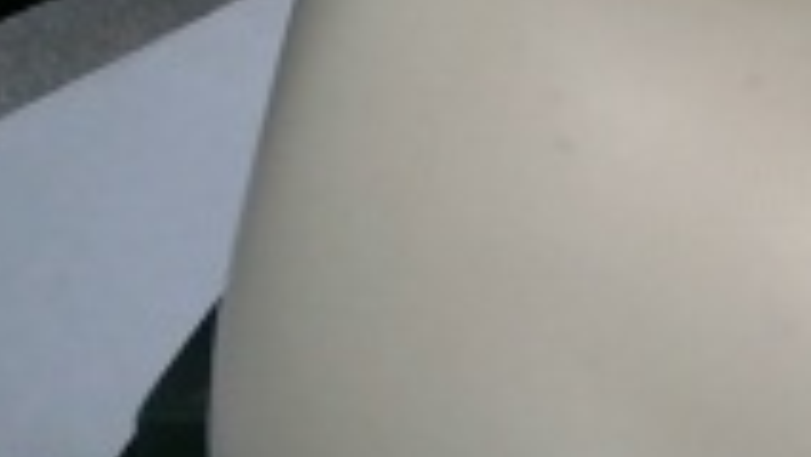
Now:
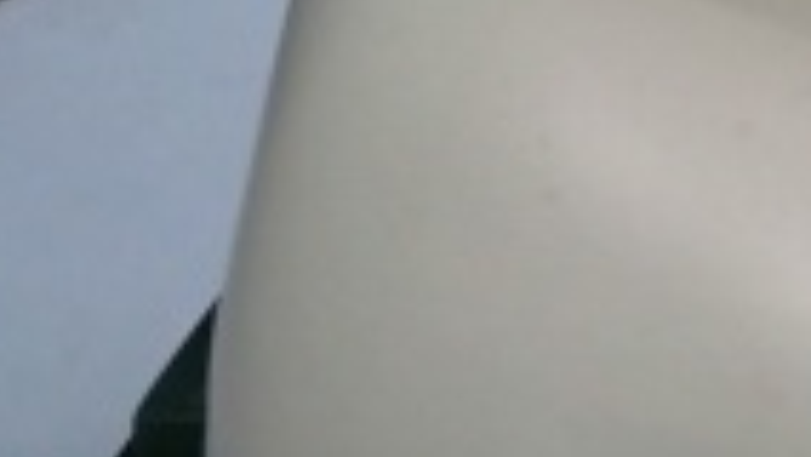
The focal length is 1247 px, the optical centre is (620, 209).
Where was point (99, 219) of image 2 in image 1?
[220, 218]
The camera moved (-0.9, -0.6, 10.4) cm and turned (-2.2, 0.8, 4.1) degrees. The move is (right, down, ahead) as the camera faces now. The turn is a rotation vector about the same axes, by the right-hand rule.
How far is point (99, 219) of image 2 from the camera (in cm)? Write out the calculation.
In image 1: (220, 218)
Lens distortion: small
With the camera's turn undone = (220, 218) rotated by (2.2, -0.8, -4.1) degrees = (201, 199)
Disparity in x = 201 - 99 = 102 px
Pixels from centre = 201 - 620 = -419 px
Depth = (focal length * move right - pixels from centre * move ahead) / disparity = (1247 * (-0.9) - (-419) * 10.4) / 102 = (-1122.3 - (-4357.6)) / 102 = 3235.3 / 102 = 31.7 cm
